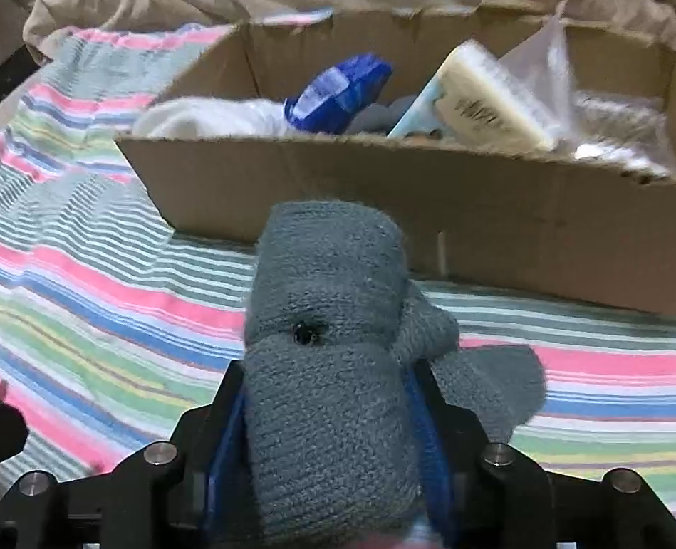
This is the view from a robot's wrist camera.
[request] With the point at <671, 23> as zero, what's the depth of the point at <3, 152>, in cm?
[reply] 7.8
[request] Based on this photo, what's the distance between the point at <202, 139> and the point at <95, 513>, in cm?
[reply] 12.8
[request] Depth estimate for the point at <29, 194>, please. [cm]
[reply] 30.3
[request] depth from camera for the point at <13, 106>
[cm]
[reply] 49.3
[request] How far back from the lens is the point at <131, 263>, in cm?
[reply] 21.7
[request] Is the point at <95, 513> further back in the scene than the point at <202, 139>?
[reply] No
